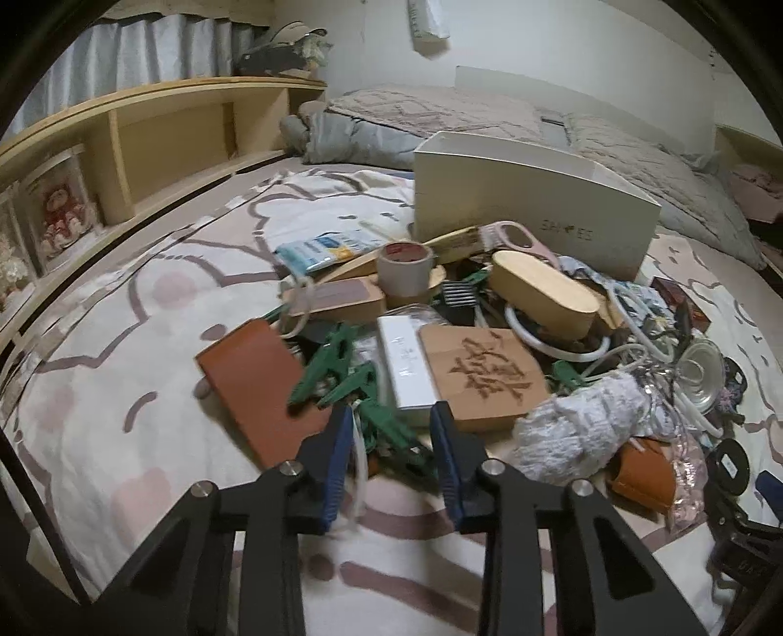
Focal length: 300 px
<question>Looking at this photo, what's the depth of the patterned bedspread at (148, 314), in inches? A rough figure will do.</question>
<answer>8</answer>
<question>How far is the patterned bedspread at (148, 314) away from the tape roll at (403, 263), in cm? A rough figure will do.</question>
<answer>23</answer>
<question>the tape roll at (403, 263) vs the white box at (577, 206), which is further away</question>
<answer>white box</answer>
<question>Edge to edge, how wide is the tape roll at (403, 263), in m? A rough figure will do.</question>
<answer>0.04</answer>
